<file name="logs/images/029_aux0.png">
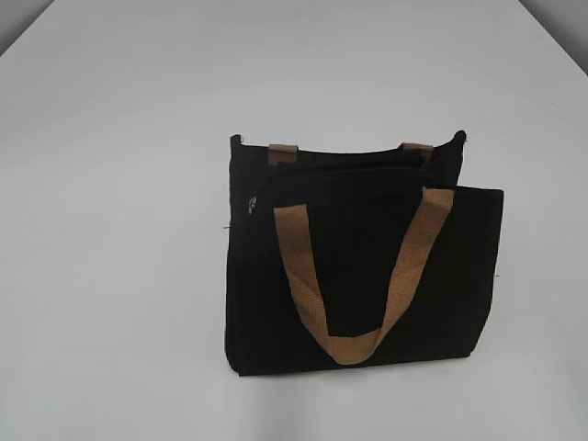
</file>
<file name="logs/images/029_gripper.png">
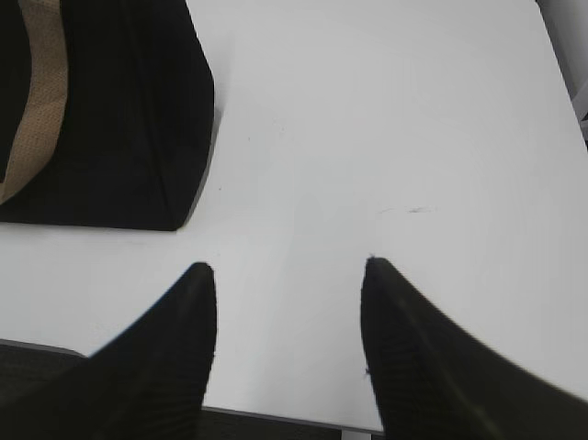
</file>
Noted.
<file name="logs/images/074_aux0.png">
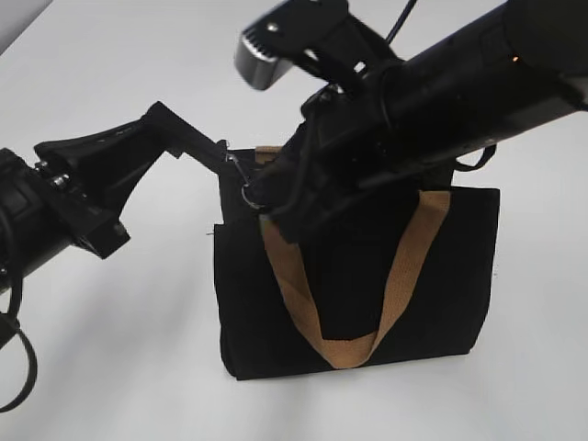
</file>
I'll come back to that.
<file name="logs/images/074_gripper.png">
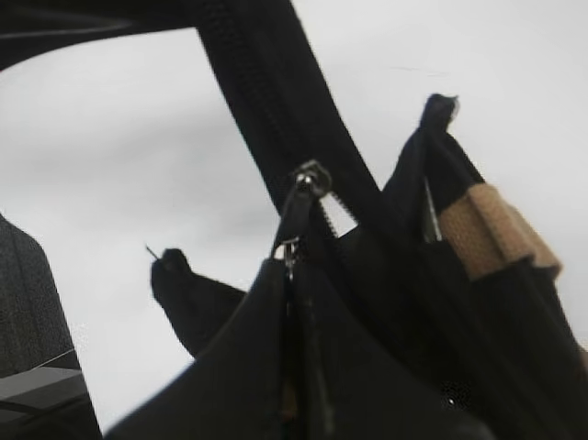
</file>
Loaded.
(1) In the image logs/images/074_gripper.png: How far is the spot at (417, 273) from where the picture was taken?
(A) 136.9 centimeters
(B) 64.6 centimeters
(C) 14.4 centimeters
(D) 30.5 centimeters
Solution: C
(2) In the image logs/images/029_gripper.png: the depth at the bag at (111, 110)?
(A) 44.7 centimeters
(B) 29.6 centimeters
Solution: B
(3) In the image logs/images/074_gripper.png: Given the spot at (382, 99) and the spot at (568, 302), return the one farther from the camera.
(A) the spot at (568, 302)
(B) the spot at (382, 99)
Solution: B
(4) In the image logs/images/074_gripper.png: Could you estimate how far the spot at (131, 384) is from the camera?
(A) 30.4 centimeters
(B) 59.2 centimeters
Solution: A
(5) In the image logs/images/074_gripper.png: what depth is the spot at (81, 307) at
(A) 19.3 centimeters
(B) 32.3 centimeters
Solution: B
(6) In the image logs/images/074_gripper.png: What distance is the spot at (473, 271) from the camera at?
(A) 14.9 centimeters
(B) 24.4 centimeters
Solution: A
